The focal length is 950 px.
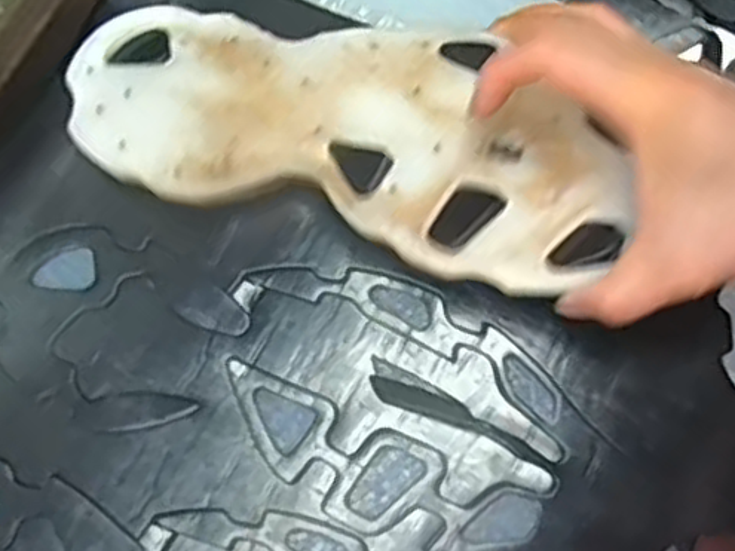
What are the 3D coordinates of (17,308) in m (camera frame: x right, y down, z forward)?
(-0.146, 0.013, 0.401)

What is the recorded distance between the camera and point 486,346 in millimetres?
390

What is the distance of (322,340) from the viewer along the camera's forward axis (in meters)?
0.40

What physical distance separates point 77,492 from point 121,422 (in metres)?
0.03

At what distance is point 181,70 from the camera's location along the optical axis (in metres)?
0.40

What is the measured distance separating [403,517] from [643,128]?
0.17 meters

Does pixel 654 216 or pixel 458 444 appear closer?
pixel 654 216

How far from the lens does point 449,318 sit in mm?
395

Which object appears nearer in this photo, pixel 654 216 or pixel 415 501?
pixel 654 216

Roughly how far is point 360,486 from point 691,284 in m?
0.15

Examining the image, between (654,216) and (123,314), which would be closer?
(654,216)

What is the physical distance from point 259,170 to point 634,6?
22.0cm

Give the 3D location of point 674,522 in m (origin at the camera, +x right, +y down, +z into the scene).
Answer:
(0.118, 0.094, 0.375)

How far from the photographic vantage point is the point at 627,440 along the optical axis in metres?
0.38

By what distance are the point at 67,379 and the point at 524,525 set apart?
190 millimetres

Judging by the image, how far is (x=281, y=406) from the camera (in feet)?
1.27

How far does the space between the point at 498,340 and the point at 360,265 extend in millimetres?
65

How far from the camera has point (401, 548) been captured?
0.38 metres

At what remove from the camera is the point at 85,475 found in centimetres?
38.4

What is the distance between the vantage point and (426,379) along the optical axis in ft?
1.28

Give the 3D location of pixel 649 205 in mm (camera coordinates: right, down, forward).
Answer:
(98, -24, 326)
